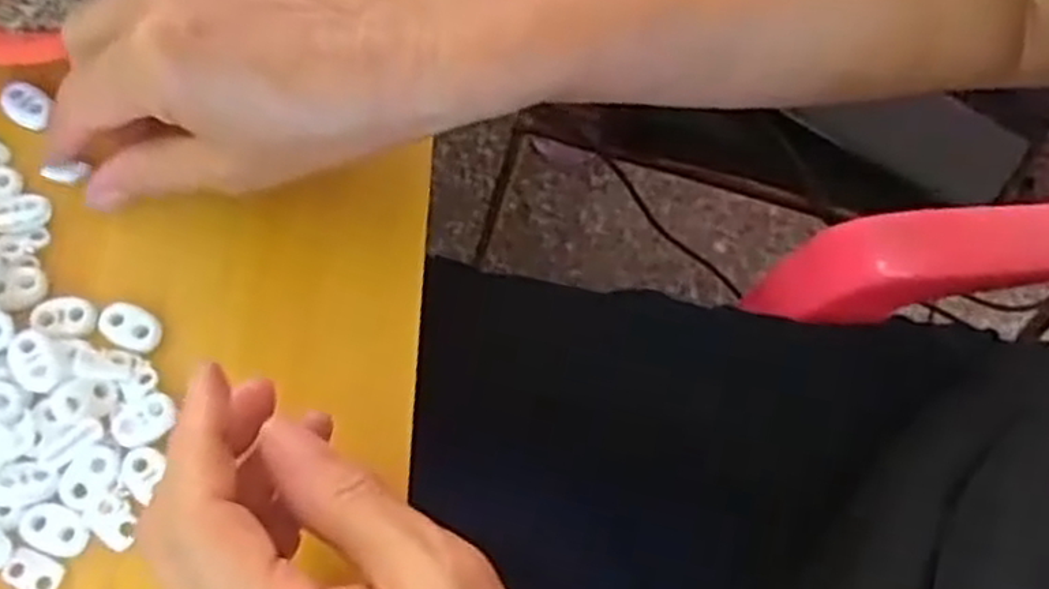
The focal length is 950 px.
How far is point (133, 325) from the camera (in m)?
0.330
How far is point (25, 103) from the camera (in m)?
0.362
